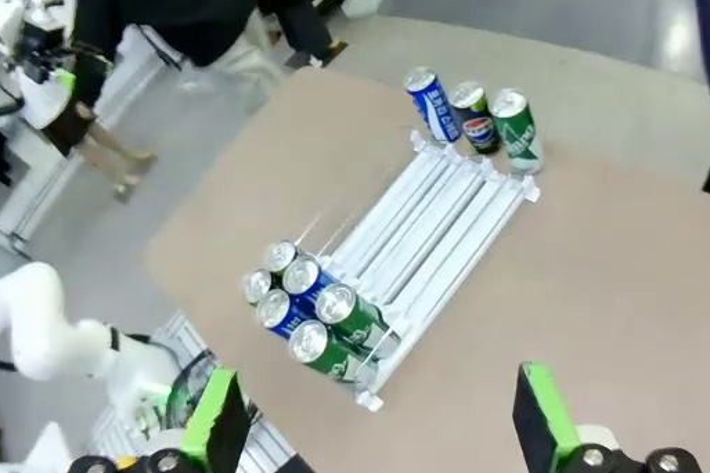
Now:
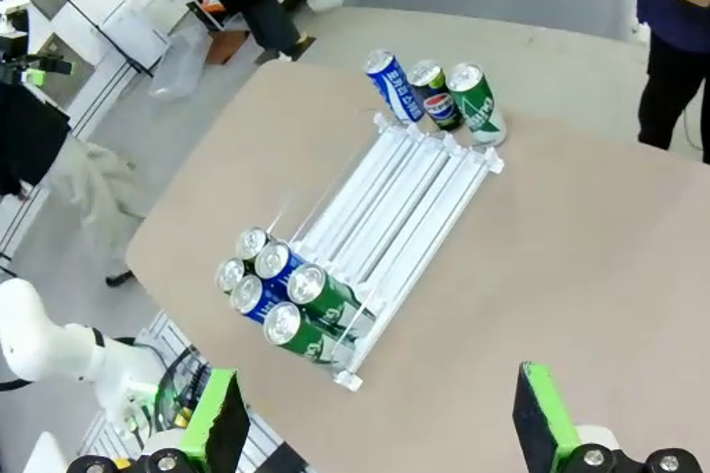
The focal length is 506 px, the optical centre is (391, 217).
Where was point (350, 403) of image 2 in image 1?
[370, 423]
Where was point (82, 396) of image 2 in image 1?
[92, 388]
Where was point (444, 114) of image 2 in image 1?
[483, 137]
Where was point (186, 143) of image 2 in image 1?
[211, 139]
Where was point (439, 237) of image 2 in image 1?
[471, 263]
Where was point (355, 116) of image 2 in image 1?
[390, 133]
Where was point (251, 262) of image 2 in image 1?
[278, 275]
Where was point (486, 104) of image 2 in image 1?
[527, 132]
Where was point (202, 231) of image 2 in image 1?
[228, 236]
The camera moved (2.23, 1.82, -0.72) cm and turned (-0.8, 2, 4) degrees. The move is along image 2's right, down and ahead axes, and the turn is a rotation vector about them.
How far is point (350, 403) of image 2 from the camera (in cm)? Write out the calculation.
In image 1: (370, 423)
Lens distortion: too large to triangulate
Depth: about 63.4 cm
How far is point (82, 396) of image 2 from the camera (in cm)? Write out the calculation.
In image 1: (92, 388)
Lens distortion: too large to triangulate
Depth: about 229.9 cm
